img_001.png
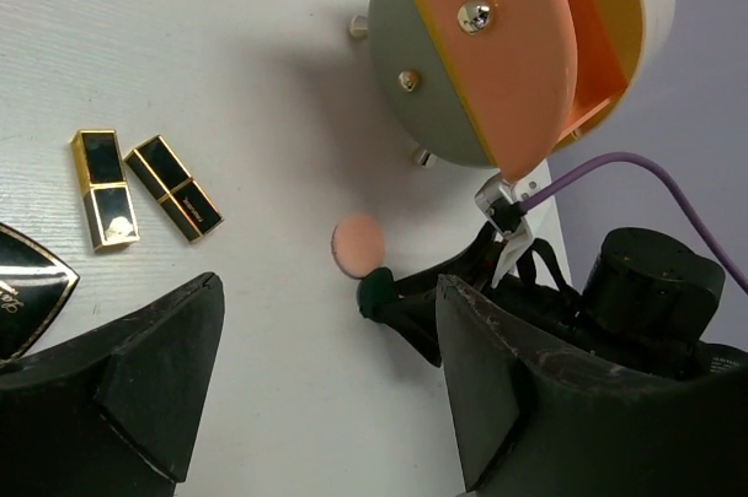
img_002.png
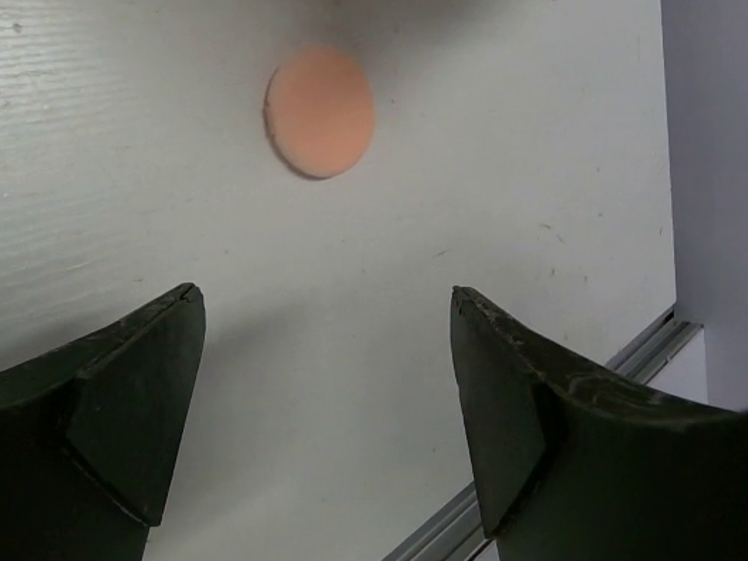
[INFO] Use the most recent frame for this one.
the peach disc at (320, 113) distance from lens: 0.260 metres.
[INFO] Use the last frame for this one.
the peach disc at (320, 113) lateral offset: 0.007 metres left.
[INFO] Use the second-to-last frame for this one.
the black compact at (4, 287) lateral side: Left.
